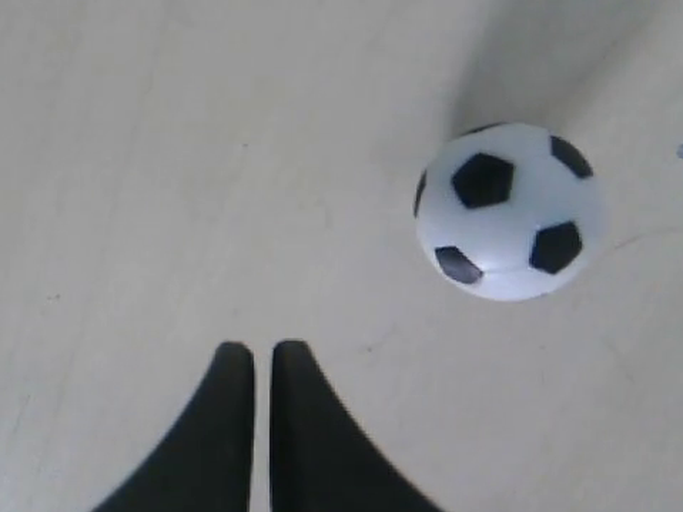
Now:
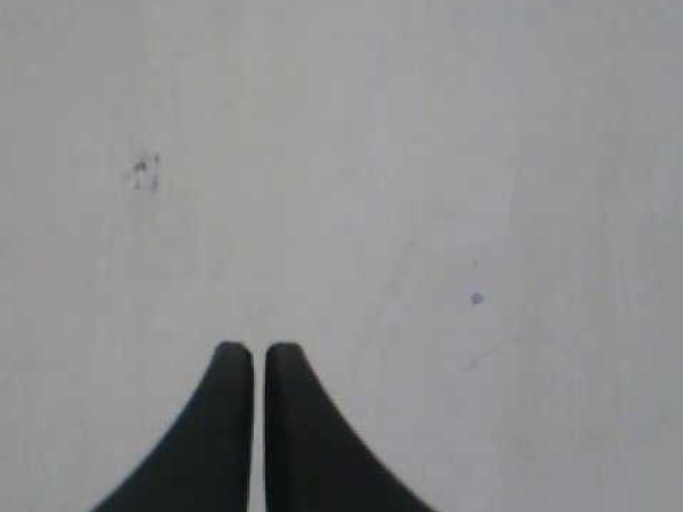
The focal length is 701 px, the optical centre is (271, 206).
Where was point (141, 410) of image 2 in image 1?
[147, 105]
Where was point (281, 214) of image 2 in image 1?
out of view
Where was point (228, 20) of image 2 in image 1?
out of view
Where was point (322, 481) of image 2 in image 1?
on the gripper
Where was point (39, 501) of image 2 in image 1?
out of view
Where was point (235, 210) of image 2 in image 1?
out of view
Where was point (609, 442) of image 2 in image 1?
out of view
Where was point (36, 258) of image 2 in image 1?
out of view
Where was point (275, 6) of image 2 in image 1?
out of view
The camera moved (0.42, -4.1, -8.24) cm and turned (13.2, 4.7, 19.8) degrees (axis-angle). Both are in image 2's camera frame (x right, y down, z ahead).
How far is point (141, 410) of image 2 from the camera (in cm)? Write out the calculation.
Match in image 1: (147, 105)
Lens distortion: small
With the camera's turn undone = (147, 105) rotated by (-13.2, -4.7, -19.8) degrees = (88, 323)
Parallax in y = 323 - 410 = -87 px
Pixels from centre = 323 - 206 = 117 px
Depth = (focal length * move down - pixels from centre * move ahead) / parallax = (701 * (-4.1) - 117 * (-8.24)) / (-87) = (-2874.1 - (-964.08)) / (-87) = -1910.02 / (-87) = 22.0 cm
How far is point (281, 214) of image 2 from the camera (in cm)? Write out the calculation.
Match in image 1: out of view, so can't triangulate
Depth by eye ≈ 23.1 cm
